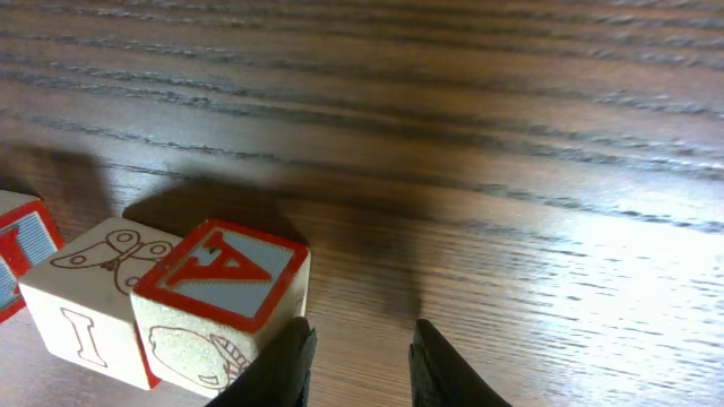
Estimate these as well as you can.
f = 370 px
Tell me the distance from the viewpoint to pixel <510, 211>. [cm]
7.8 centimeters.
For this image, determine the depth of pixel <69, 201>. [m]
0.113 meters.
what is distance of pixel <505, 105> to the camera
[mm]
68 millimeters.
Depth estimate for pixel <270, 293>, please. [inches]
3.1 inches.
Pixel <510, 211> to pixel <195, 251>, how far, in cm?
7.2 centimeters.
